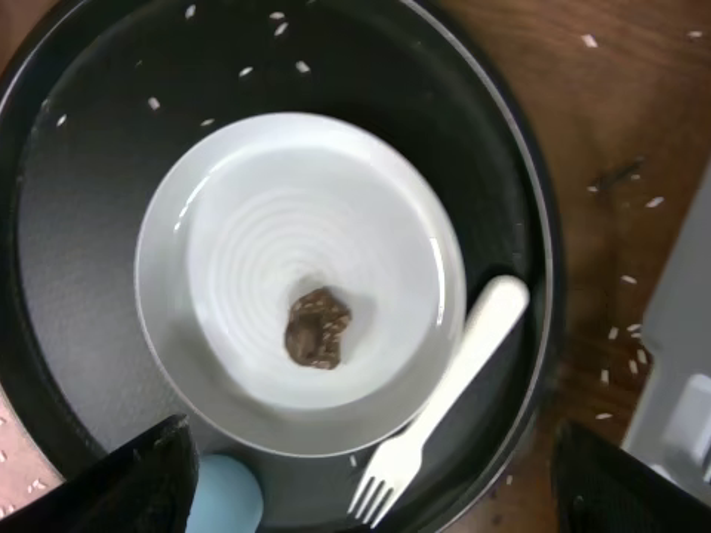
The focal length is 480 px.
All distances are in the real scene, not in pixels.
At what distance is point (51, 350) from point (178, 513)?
29.8 cm

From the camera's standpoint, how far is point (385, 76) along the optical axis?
252mm

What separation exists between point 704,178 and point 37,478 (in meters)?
0.461

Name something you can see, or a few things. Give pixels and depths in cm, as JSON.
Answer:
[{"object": "white plate", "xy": [280, 236], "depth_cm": 27.4}, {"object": "brown food scrap", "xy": [319, 326], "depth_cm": 25.7}, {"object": "round black tray", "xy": [59, 193], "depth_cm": 31.0}, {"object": "light blue cup", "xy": [225, 496], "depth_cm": 26.9}, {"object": "white fork", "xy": [448, 376], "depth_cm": 25.4}]

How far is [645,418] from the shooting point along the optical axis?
0.675 ft

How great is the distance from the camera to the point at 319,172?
262 mm

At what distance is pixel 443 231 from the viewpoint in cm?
24.3

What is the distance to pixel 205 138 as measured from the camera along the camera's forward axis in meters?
0.257

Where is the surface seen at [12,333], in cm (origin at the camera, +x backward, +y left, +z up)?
(-32.6, 23.0, -4.5)

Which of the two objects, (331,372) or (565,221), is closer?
(565,221)

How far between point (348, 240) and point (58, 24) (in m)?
0.208

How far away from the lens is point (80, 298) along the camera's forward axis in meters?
0.317

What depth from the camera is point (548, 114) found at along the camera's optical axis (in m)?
0.238

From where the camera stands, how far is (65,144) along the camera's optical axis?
11.98 inches

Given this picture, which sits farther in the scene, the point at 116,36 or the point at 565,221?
the point at 116,36

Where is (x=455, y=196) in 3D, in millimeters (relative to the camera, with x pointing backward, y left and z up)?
(-250, -52, 37)

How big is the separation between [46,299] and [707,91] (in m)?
0.400

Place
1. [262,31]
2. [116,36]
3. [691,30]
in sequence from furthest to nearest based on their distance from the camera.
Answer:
[116,36] → [262,31] → [691,30]
